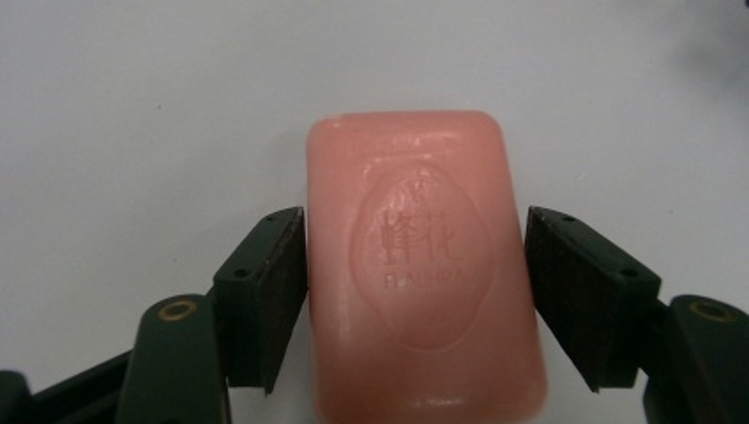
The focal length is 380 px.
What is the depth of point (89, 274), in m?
0.11
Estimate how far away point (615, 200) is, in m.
0.12
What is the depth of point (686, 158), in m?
0.13
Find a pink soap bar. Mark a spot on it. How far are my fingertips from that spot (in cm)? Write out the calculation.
Where the fingertips would meet: pixel (407, 237), depth: about 11.4 cm
Pink soap bar: pixel (428, 348), depth: about 7.8 cm
Ahead = object depth - fingertip depth = 7.8 - 11.4 = -3.6 cm
Right of the fingertips: about 0.1 cm
Down from the fingertips: about 2.0 cm
Distance = sqrt(ahead^2 + right^2 + down^2) = sqrt((-3.6)^2 + 0.1^2 + 2.0^2) = 4.1 cm
